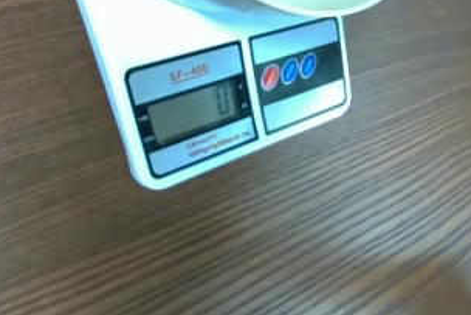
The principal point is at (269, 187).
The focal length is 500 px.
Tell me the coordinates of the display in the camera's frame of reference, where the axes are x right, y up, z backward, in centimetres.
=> [-3.4, 4.1, -26.0]
